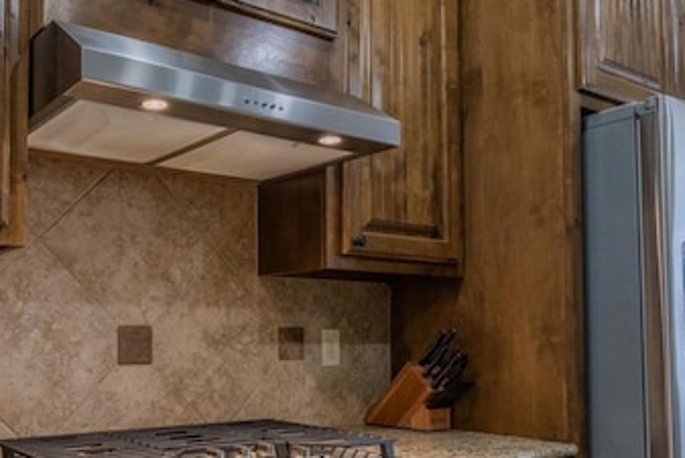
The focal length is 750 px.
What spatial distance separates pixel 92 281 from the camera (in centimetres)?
180

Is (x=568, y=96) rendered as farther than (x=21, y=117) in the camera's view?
Yes

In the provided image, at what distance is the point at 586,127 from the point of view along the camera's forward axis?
2.17 metres

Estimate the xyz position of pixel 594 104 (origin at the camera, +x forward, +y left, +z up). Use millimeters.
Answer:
(2227, -671, 327)

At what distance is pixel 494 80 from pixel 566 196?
1.36 feet

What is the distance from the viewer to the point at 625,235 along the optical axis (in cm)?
205

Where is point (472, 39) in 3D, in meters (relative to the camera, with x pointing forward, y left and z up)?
(2.35, -0.37, 0.54)

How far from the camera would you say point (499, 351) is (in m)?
2.18

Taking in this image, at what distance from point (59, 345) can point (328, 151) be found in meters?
0.80

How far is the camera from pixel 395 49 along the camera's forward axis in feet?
7.13

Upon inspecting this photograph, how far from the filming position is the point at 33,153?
1709 mm

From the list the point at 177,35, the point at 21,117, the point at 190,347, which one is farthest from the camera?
the point at 190,347

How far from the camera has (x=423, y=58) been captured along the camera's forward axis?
89.1 inches

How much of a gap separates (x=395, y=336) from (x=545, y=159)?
734 millimetres

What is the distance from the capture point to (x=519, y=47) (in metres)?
2.23

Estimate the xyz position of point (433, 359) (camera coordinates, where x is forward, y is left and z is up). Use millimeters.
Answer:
(2245, -264, -385)

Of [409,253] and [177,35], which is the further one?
[409,253]

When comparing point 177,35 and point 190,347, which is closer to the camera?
point 177,35

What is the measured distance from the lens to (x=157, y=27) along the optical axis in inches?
63.7

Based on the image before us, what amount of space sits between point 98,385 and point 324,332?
2.55ft

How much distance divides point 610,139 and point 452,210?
442mm

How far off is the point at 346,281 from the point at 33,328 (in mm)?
1037

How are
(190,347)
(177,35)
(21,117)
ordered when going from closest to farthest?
(21,117), (177,35), (190,347)
